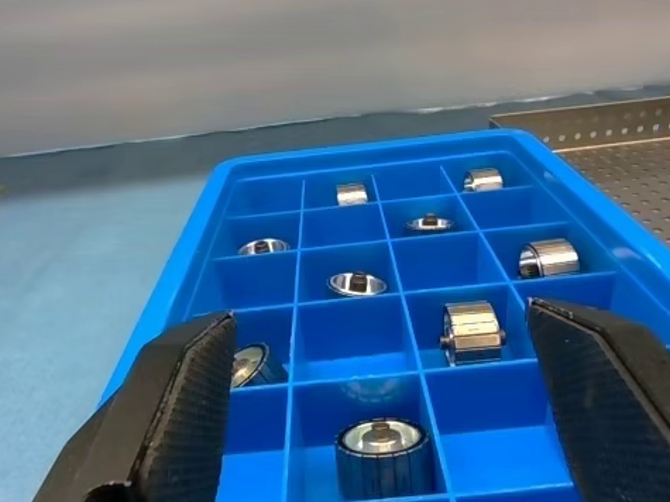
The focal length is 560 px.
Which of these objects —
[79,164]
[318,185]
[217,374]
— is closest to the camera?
[217,374]

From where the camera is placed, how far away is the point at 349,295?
10.91 inches

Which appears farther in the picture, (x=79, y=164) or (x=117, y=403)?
(x=79, y=164)

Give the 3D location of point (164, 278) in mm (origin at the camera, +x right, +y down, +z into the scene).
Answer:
(-80, 13, 259)

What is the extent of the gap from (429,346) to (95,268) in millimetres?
258

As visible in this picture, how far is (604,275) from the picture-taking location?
10.08 inches

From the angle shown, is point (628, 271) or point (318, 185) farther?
point (318, 185)

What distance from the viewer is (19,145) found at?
66.2 cm

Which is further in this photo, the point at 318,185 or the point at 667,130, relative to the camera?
the point at 667,130

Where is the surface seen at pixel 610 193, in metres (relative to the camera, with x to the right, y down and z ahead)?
(0.206, -0.043, 0.417)

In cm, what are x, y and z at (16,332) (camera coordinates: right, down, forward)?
(-19.5, 5.0, 33.7)

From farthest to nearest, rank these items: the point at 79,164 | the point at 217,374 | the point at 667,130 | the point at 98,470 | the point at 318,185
the point at 79,164, the point at 667,130, the point at 318,185, the point at 217,374, the point at 98,470

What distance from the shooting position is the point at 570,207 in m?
0.300

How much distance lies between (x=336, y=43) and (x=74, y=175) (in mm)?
319

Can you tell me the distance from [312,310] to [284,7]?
44.8cm

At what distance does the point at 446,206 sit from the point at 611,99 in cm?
38.3

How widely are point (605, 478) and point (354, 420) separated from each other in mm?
149

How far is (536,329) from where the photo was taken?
10.2cm

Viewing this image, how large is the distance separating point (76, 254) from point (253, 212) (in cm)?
14.4

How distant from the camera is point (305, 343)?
266 mm

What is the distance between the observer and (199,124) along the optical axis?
658 millimetres

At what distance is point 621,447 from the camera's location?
73 mm

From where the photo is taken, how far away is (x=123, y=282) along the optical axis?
376mm
